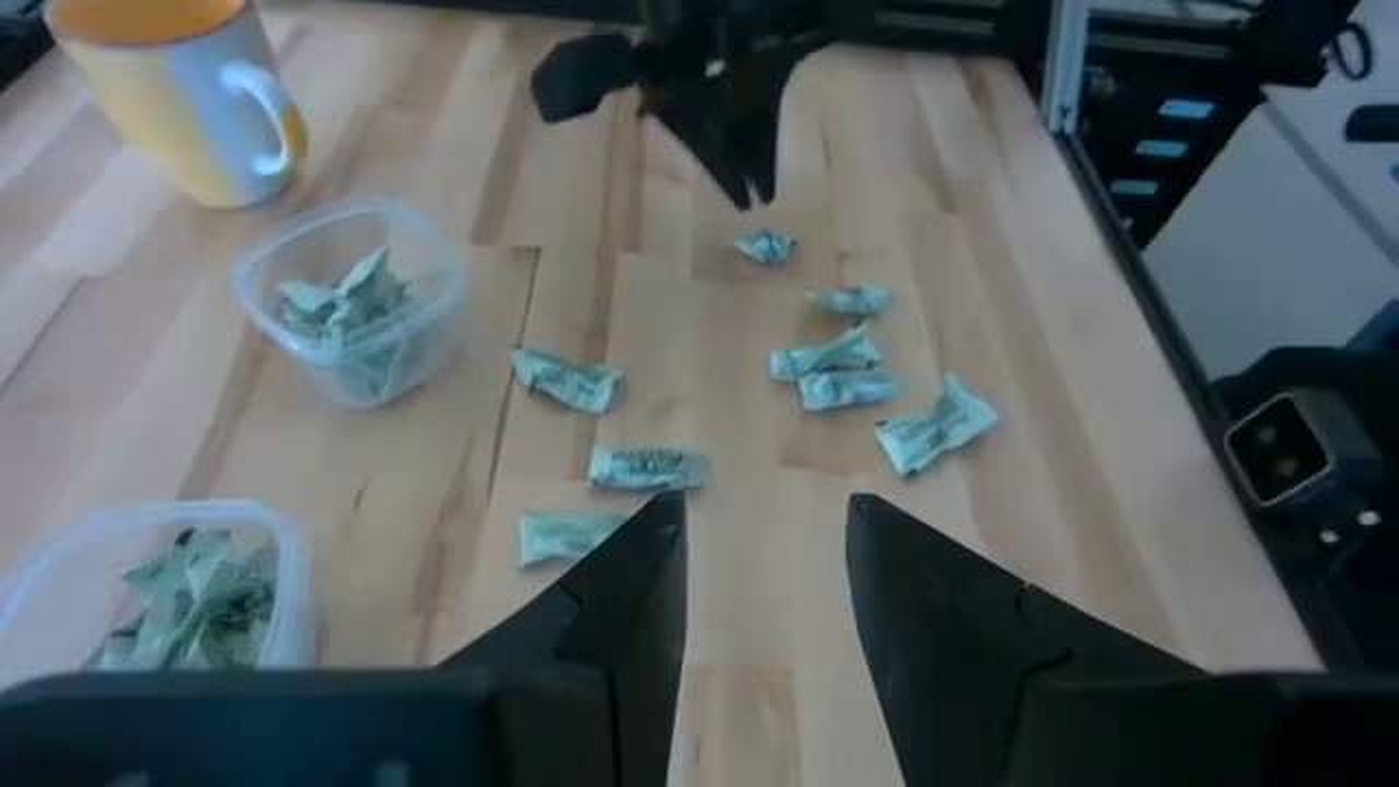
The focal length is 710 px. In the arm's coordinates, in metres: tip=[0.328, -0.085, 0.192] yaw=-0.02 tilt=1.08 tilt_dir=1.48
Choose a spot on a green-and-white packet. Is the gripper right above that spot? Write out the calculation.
Green-and-white packet: at (624, 468)
Where the gripper would land: below the picture
Error right in the picture: about -0.025 m
Error up in the picture: about 0.126 m
Picture right, in the arm's axes = (cos(yaw), sin(yaw)) = (cos(-0.02), sin(-0.02)) = (1.000, -0.020)
Picture up, in the arm's axes = (-sin(yaw), cos(yaw)) = (0.020, 1.000)
Move = error right * picture right + error up * picture up = -0.025 * (1.000, -0.020) + 0.126 * (0.020, 1.000) = (-0.022, 0.127) m
Target = tip + move = (0.328, -0.085) + (-0.022, 0.127) = (0.306, 0.042) m
Length of the move = sqrt((-0.022)^2 + 0.127^2) = 0.129 m
Lined up (within 0.02 m)? 0.129 >= 0.02, so no
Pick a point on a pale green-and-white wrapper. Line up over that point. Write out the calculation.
Pale green-and-white wrapper: at (921, 436)
Where the gripper would land: below the picture
Error right in the picture: about 0.116 m
Error up in the picture: about 0.156 m
Picture right, in the arm's axes = (cos(yaw), sin(yaw)) = (cos(-0.02), sin(-0.02)) = (1.000, -0.020)
Picture up, in the arm's axes = (-sin(yaw), cos(yaw)) = (0.020, 1.000)
Move = error right * picture right + error up * picture up = 0.116 * (1.000, -0.020) + 0.156 * (0.020, 1.000) = (0.119, 0.154) m
Target = tip + move = (0.328, -0.085) + (0.119, 0.154) = (0.447, 0.069) m
Length of the move = sqrt(0.119^2 + 0.154^2) = 0.195 m
Lined up before the move (within 0.02 m)? 0.195 >= 0.02, so no
